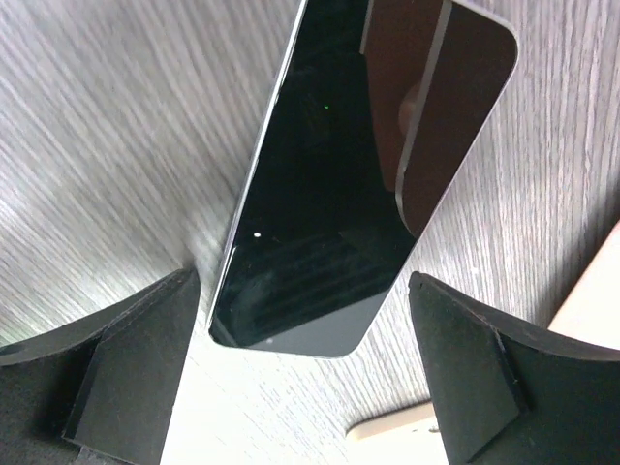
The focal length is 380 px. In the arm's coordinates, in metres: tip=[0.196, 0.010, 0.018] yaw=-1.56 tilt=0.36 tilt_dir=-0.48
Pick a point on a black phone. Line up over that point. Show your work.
Black phone: at (329, 194)
Where the gripper would land: (301, 277)
Offset right in the picture ~ 0.010 m
Offset up in the picture ~ 0.036 m
Picture right, in the arm's axes = (cos(yaw), sin(yaw)) = (cos(-1.56), sin(-1.56)) = (0.011, -1.000)
Picture up, in the arm's axes = (-sin(yaw), cos(yaw)) = (1.000, 0.011)
Move = offset right * picture right + offset up * picture up = 0.010 * (0.011, -1.000) + 0.036 * (1.000, 0.011) = (0.036, -0.010) m
New position = tip + move = (0.196, 0.010) + (0.036, -0.010) = (0.232, 0.000) m
Length of the move = sqrt(0.036**2 + (-0.010)**2) = 0.037 m
Lined up to begin with (within 0.02 m)? 0.037 >= 0.02, so no
